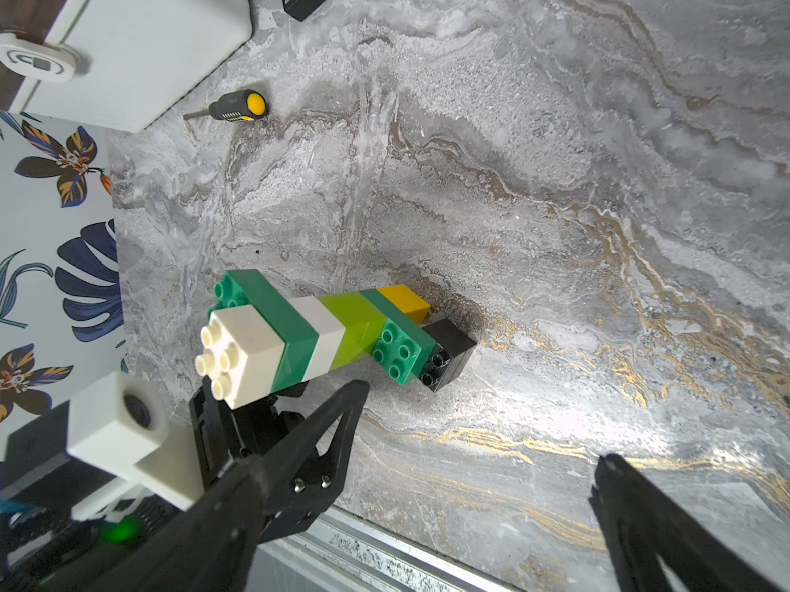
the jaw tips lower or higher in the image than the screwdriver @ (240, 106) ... lower
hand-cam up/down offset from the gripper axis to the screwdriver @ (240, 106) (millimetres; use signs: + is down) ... -85
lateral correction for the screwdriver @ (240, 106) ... left
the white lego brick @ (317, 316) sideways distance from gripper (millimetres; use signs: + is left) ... +69
